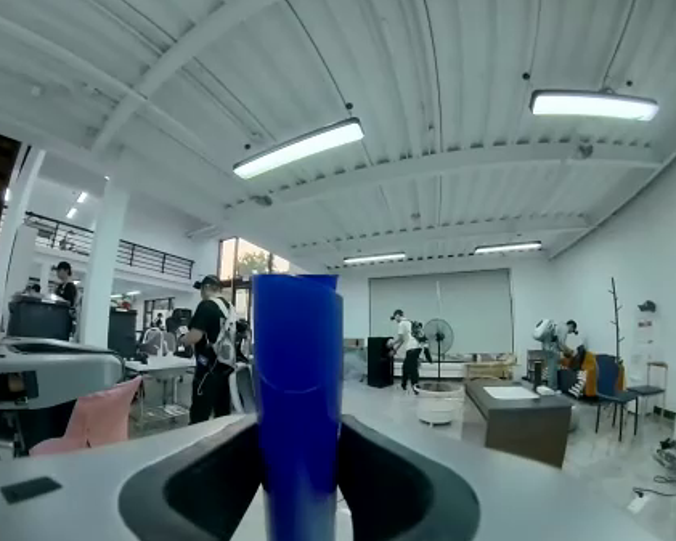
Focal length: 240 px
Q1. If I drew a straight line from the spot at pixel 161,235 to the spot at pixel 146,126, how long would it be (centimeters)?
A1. 656.4

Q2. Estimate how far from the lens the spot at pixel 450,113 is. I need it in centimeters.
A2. 188.1

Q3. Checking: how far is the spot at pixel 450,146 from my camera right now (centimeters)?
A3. 227.9

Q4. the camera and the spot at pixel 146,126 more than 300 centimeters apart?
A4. Nope.

